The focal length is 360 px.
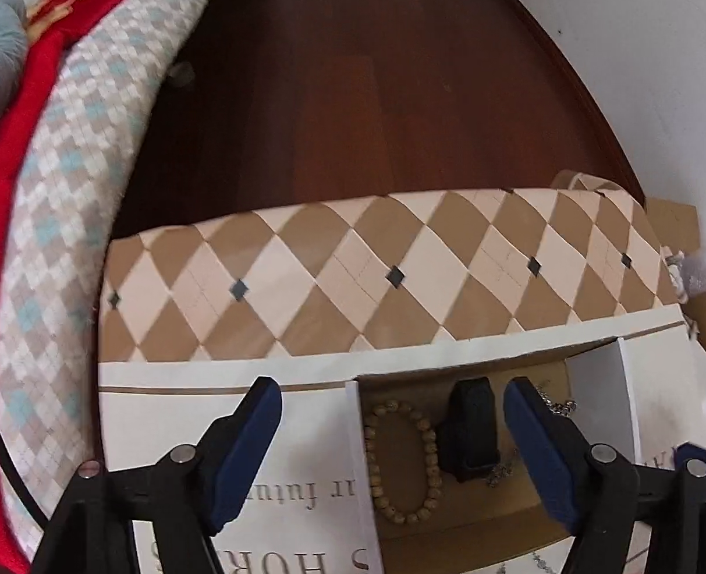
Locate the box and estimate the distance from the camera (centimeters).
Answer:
[598,385], 20.5 centimeters

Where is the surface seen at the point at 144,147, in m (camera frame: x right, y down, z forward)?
(-0.636, -0.408, 0.878)

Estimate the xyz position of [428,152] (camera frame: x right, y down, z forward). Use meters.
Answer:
(0.191, -0.352, 0.875)

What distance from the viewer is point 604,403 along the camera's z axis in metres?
0.197

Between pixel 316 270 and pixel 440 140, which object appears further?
pixel 440 140

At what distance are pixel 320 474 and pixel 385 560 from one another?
7.6 cm

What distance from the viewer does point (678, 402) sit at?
9.16 inches

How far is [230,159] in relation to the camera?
85.6 cm

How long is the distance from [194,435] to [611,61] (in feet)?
4.494

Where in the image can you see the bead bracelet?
[401, 463]

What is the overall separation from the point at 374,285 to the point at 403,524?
0.179 metres

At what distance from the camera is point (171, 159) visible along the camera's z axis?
860mm

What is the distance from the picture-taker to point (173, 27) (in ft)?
1.514

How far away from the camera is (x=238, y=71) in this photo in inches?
38.77

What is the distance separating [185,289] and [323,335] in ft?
0.390

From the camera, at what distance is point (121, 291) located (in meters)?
0.264

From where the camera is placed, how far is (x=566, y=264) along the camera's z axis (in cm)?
27.9

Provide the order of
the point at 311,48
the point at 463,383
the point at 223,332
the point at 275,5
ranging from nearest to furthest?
the point at 463,383
the point at 223,332
the point at 311,48
the point at 275,5

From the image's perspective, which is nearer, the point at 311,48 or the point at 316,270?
the point at 316,270
